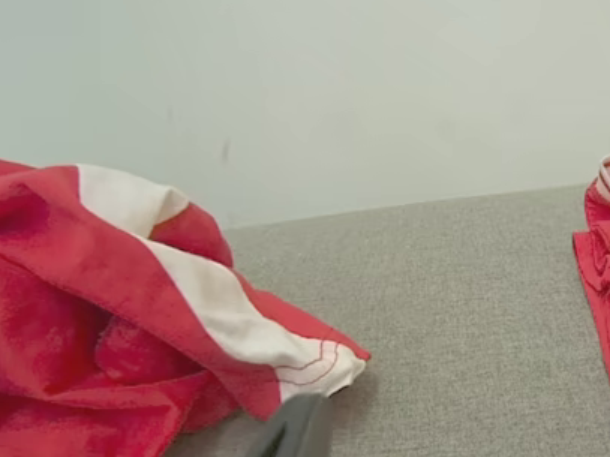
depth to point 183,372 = 25.9 centimeters
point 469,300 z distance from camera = 31.8 centimeters
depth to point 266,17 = 61.9 centimeters
